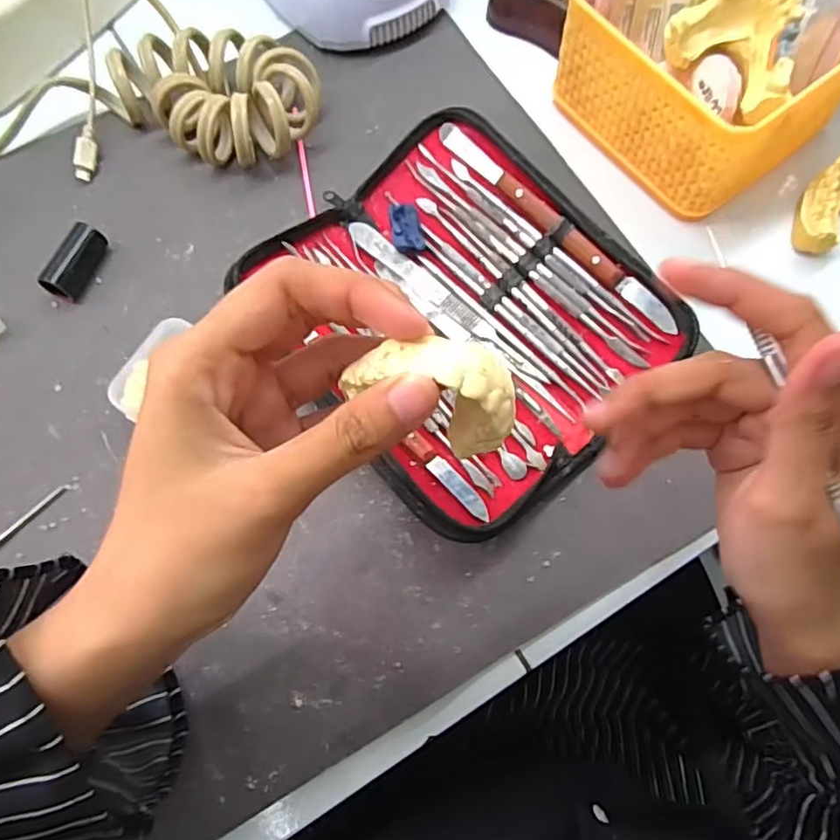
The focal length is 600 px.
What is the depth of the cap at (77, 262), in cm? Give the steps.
Edge pixels: (98, 230), (53, 296)
Physical size ≈ 4.3 cm
Apparent size = √((98 - 53)² + (296 - 230)²) = 80 px
Depth = focal length · physical size / apparent size = 600 · 4.3 / 80 = 32.2 cm
